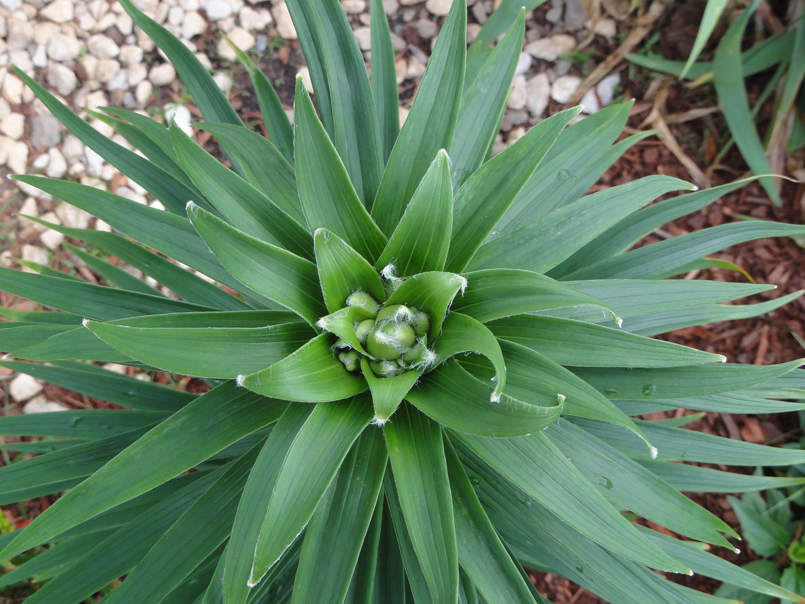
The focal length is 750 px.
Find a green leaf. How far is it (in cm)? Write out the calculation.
Location: (594, 344)
Opposite edges: (487, 326), (721, 360)
Size in pixels = sqrt((721 - 487)**2 + (360 - 326)**2) = 236 px
Physical size ~ 10.3 cm
Distance = focal length * physical size / size in pixels = 750 * 10.3 / 236 = 32.7 cm
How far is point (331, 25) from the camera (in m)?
0.398
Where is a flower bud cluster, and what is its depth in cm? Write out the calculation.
Location: (388, 337)
Opposite edges: (339, 340), (427, 344)
Size in pixels = sqrt((427 - 339)**2 + (344 - 340)**2) = 88 px
Physical size ~ 3.8 cm
Distance = focal length * physical size / size in pixels = 750 * 3.8 / 88 = 32.4 cm
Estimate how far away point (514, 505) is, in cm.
38.6
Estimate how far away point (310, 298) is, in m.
0.329
